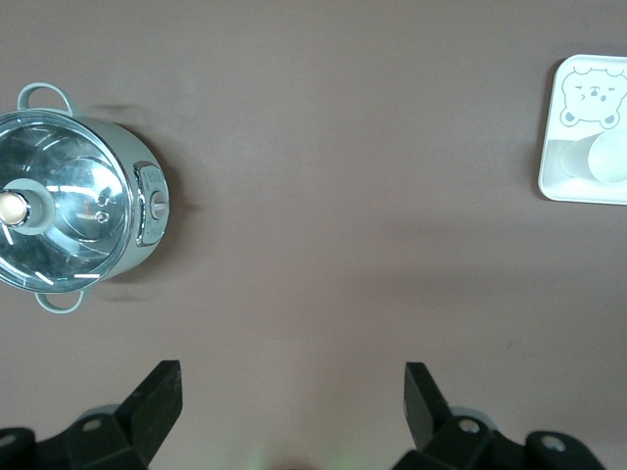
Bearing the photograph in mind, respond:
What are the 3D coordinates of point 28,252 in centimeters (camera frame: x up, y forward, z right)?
(-1.8, 53.2, -40.7)

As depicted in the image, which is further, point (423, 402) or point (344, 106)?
point (344, 106)

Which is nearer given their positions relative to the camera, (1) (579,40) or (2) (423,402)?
(2) (423,402)

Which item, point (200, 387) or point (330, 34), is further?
point (200, 387)

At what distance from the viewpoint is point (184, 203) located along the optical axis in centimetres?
62.7

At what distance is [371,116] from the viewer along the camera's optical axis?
60.0cm

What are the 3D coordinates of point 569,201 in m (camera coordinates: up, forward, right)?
(0.062, 0.617, 0.415)

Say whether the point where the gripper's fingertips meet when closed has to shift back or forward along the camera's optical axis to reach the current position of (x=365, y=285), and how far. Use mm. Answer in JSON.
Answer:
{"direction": "forward", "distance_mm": 480}

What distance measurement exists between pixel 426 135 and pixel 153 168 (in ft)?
1.39

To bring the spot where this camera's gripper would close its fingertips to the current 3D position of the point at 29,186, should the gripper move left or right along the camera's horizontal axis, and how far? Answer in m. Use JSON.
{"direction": "left", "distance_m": 0.337}

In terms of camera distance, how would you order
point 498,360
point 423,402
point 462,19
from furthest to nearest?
point 498,360 → point 462,19 → point 423,402

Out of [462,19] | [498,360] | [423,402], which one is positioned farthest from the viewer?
[498,360]

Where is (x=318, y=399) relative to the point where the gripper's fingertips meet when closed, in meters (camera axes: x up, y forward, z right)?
(-0.225, 0.516, 0.014)

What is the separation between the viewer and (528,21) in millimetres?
574

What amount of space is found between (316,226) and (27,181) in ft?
1.30

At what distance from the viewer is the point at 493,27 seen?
0.58 metres

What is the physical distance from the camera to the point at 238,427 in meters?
0.69

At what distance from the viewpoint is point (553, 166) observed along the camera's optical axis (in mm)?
605

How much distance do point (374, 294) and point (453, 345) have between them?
0.17 meters

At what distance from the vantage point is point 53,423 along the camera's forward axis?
0.69 metres

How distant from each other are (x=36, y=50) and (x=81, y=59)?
70 millimetres

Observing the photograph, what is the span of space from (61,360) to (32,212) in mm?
355

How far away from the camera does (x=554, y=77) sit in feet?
1.92

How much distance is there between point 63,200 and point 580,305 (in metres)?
0.85

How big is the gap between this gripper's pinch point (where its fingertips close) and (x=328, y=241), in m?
0.47

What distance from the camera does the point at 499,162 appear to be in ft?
2.00

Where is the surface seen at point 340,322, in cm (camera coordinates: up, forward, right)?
(-14.4, 65.6, 4.1)
